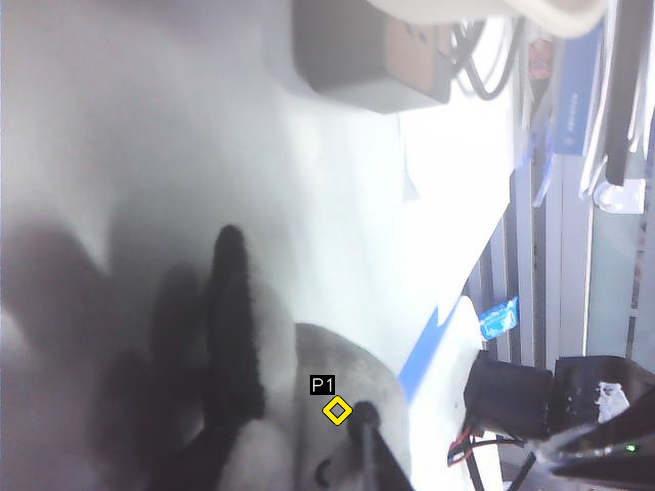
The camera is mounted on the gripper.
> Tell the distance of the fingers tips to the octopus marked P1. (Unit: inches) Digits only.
0.7
